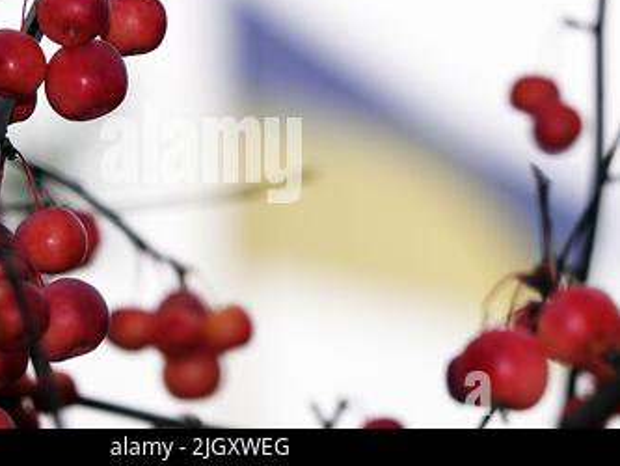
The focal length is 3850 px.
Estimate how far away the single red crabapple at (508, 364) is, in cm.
92.3
